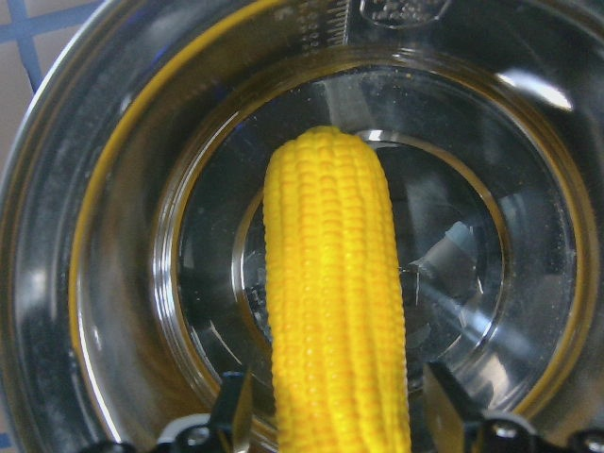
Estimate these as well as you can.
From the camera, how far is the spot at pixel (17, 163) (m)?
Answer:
0.136
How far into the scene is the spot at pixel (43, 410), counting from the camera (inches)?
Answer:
5.7
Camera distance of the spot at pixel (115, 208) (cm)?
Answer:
17.3
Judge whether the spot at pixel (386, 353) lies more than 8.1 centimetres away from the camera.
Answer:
Yes
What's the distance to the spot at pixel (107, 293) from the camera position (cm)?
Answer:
17.4
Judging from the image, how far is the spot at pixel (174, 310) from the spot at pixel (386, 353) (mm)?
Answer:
101
